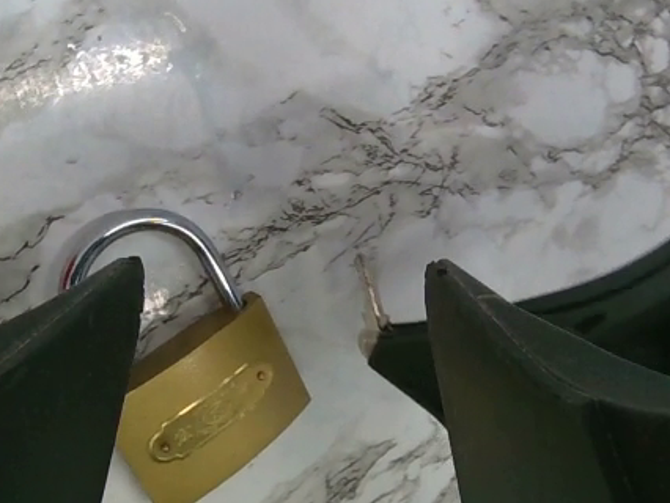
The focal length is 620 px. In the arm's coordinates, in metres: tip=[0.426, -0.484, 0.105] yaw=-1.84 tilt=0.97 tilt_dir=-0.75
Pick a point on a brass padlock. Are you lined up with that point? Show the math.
Brass padlock: at (213, 396)
Where the gripper would land if lowered straight down: (163, 240)
Error right in the image ≈ 0.011 m
Error up in the image ≈ -0.053 m
Image right, in the arm's axes = (cos(yaw), sin(yaw)) = (cos(-1.84), sin(-1.84)) = (-0.266, -0.964)
Image up, in the arm's axes = (-sin(yaw), cos(yaw)) = (0.964, -0.266)
Move = error right · image right + error up · image up = 0.011 · (-0.266, -0.964) + (-0.053) · (0.964, -0.266) = (-0.054, 0.003) m
Target = tip + move = (0.426, -0.484) + (-0.054, 0.003) = (0.372, -0.481) m
Distance to move = √((-0.054)² + 0.003²) = 0.054 m
Lined up (within 0.02 m)? 0.054 ≥ 0.02, so no
